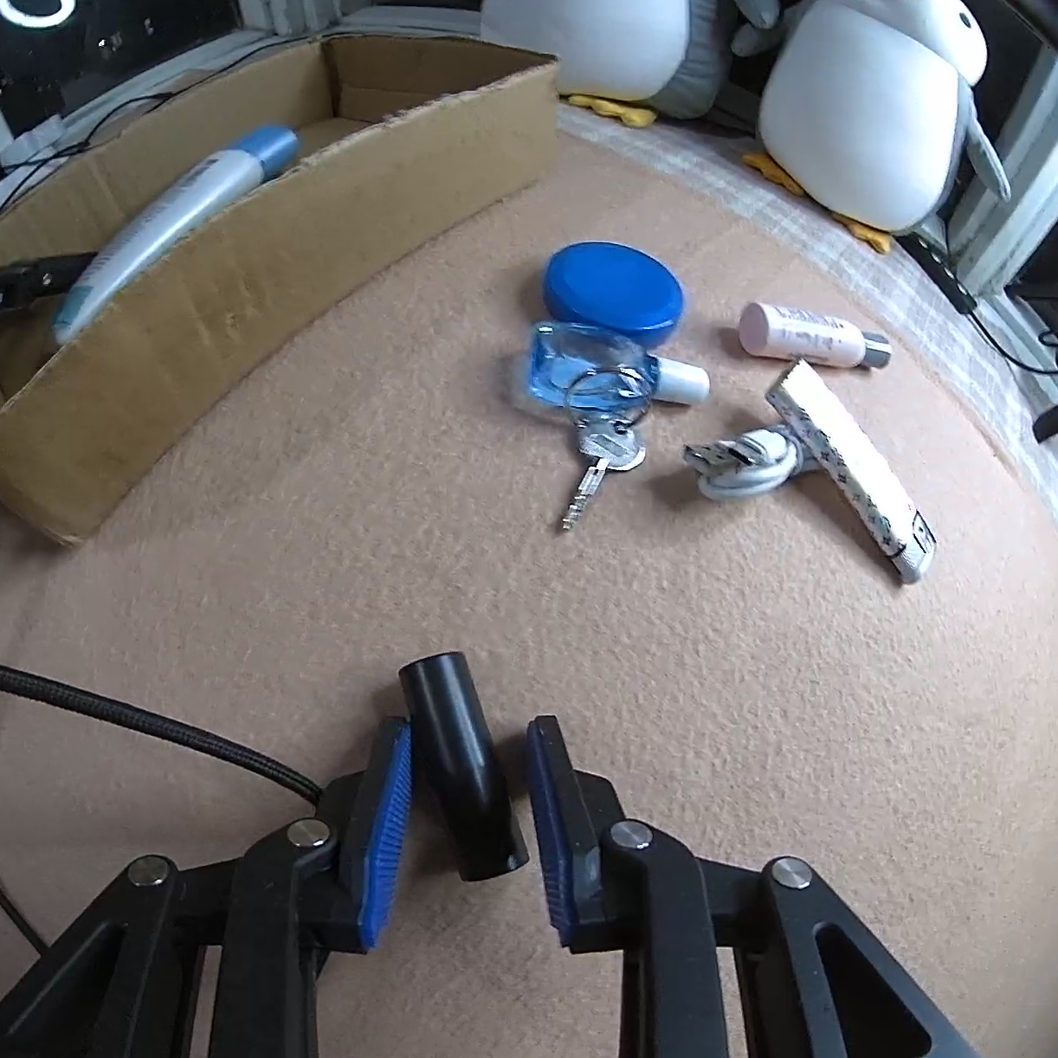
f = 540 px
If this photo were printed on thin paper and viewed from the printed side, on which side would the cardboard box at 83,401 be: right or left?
left
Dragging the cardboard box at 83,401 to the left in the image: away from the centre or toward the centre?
away from the centre
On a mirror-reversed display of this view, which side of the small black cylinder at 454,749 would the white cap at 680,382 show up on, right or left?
left
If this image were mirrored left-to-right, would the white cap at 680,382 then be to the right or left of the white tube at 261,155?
left
